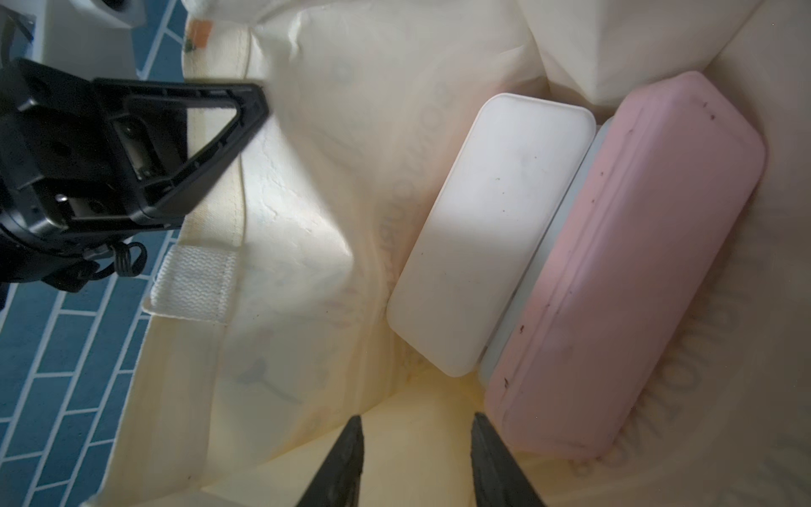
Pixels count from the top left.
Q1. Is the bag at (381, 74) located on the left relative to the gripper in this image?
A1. Yep.

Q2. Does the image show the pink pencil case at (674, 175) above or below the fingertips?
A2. Above.

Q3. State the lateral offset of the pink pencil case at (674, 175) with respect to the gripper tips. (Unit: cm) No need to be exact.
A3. Right: 12 centimetres.

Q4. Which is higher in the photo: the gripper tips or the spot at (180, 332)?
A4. The spot at (180, 332).

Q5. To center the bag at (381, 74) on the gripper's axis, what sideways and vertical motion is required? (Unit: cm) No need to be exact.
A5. Left: 2 centimetres; up: 11 centimetres.

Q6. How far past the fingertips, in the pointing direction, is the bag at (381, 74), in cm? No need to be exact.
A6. 14 centimetres.

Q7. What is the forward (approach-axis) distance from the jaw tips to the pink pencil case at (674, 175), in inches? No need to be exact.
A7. 3 inches.

